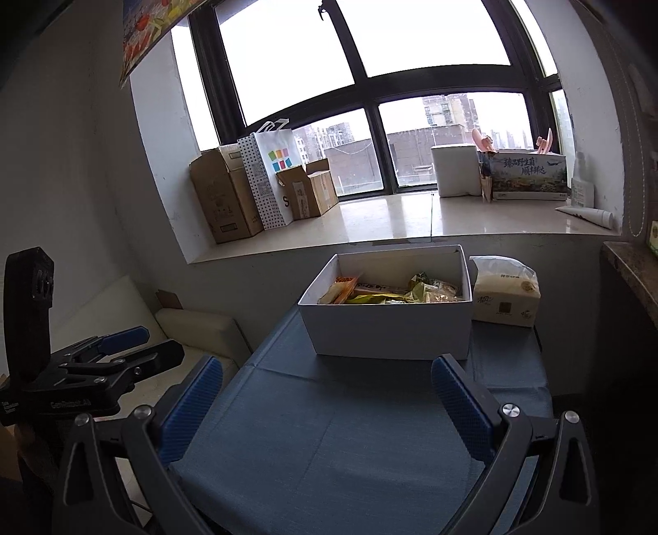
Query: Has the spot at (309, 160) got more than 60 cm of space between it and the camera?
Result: yes
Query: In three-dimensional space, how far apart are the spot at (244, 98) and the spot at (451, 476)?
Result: 159.8 cm
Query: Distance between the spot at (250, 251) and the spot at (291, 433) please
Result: 60.3 cm
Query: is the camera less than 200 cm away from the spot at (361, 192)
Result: yes
